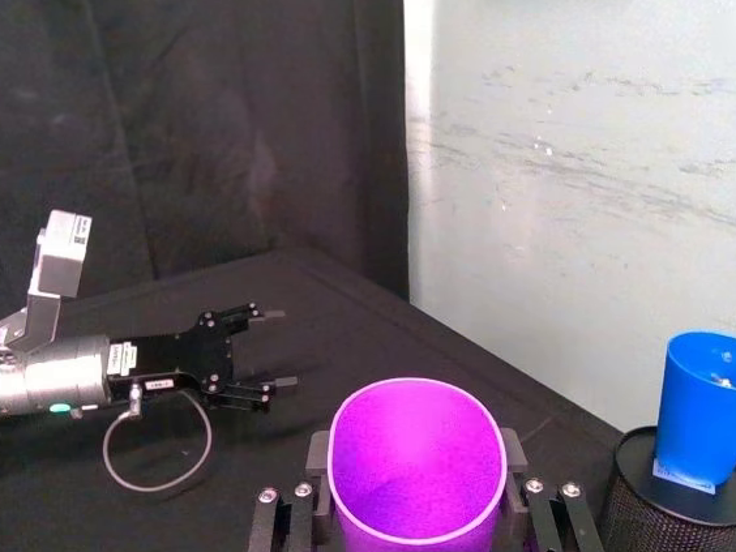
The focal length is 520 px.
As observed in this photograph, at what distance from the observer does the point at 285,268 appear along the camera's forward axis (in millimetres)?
864

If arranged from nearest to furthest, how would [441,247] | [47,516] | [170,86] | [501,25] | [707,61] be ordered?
[47,516]
[707,61]
[170,86]
[501,25]
[441,247]

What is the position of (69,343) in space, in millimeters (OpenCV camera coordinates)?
(-235, 54, 406)

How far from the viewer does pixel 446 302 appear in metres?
1.122

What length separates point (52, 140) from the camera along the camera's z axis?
69.2 centimetres

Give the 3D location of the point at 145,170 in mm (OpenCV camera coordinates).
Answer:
(-332, -158, 773)

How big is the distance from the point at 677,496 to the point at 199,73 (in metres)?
0.774

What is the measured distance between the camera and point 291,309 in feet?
2.401

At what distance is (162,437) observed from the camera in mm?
500

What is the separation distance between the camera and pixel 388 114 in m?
0.961

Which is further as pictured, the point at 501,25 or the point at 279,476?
the point at 501,25

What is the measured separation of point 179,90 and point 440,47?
46.8 centimetres

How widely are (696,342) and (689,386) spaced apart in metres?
0.052

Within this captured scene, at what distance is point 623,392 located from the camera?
787mm

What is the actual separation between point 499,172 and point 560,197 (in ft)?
0.443

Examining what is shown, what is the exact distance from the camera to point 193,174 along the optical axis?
2.683 ft

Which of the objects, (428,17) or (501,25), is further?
(428,17)

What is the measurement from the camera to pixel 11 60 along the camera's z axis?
0.643 metres

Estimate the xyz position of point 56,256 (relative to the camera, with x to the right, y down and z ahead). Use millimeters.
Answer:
(-189, -12, 313)

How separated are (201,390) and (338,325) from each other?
0.291 meters

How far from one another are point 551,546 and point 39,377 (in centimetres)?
39.3

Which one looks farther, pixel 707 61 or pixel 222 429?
pixel 707 61

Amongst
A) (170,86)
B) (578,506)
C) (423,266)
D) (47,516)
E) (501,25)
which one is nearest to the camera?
(578,506)
